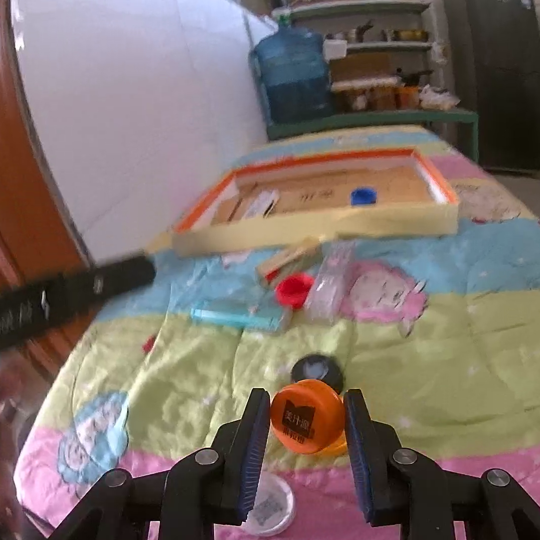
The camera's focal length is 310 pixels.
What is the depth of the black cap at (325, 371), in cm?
17.9
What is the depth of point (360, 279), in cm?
24.4
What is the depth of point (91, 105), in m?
0.251
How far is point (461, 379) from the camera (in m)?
0.161
